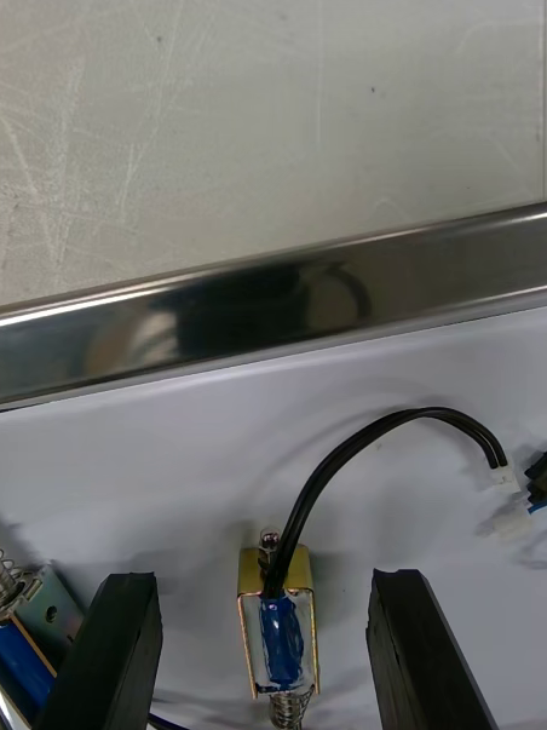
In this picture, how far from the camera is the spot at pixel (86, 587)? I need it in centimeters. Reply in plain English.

The estimated depth of the spot at pixel (86, 587) from the camera is 10.6 cm.

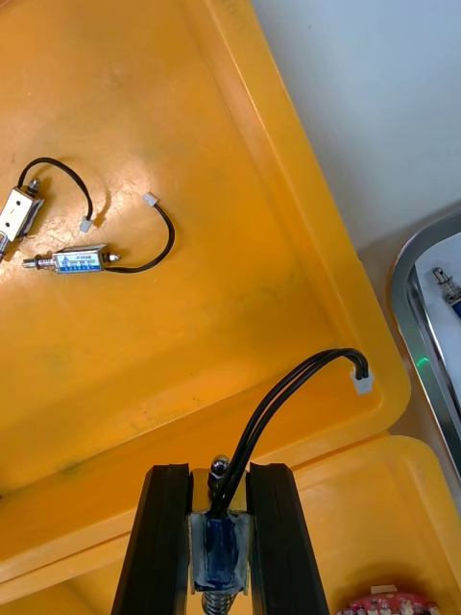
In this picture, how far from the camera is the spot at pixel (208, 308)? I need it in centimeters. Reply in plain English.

The estimated depth of the spot at pixel (208, 308) from the camera is 25.3 cm.

